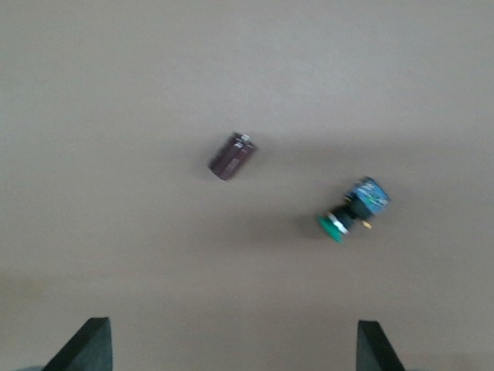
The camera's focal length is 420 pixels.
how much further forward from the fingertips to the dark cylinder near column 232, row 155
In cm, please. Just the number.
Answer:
31.5
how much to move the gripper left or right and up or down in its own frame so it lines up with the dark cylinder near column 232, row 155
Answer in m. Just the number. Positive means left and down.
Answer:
+0.023, -0.048
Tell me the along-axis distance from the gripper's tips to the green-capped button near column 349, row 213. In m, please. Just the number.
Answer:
0.311
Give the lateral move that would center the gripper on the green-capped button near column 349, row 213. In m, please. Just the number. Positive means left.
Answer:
-0.109
